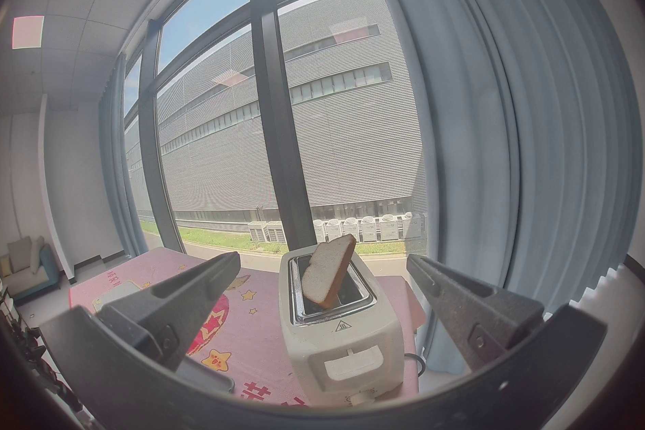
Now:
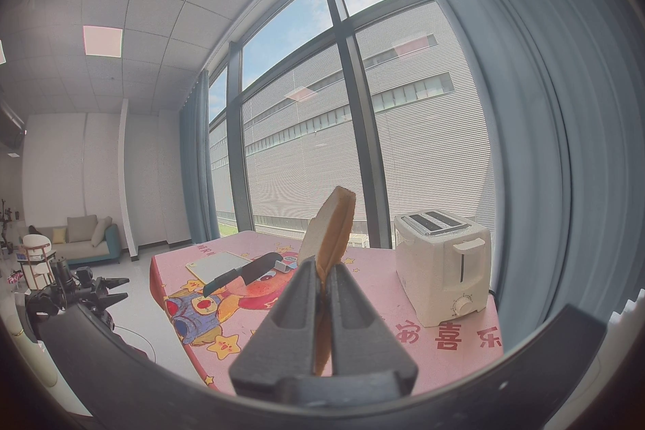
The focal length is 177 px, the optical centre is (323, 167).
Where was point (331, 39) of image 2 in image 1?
[246, 17]
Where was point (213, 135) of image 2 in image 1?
[129, 131]
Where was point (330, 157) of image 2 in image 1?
[243, 154]
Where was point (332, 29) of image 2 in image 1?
[249, 4]
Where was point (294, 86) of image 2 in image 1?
[207, 70]
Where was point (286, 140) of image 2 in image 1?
[197, 135]
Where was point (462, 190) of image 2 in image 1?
[390, 192]
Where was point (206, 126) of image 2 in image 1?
[120, 121]
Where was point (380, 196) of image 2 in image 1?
[298, 201]
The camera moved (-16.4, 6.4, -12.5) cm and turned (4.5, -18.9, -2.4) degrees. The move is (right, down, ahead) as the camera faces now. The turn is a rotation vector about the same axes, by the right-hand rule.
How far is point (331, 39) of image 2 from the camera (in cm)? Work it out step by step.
Same point in image 1: (246, 17)
Lens distortion: too large to triangulate
Depth by eye ≈ 107.9 cm
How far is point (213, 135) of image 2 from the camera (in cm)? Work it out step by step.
Same point in image 1: (129, 131)
Lens distortion: too large to triangulate
Depth by eye ≈ 231.0 cm
